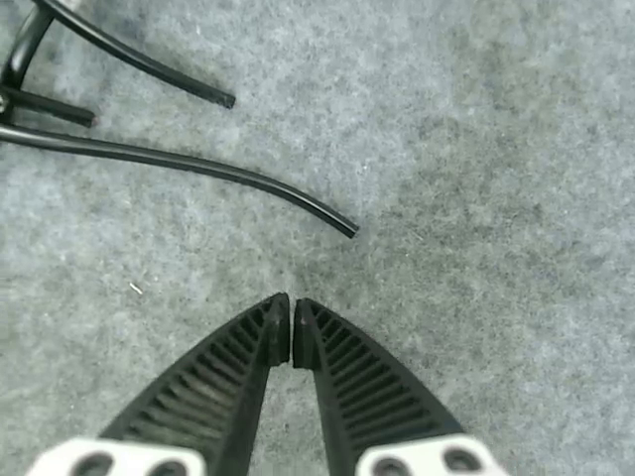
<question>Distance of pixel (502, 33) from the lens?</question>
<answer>14.9 cm.</answer>
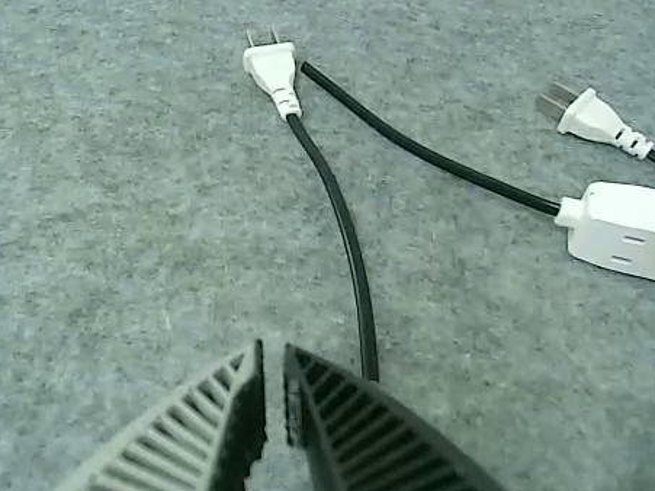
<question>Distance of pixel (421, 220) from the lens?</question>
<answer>26.4 cm.</answer>
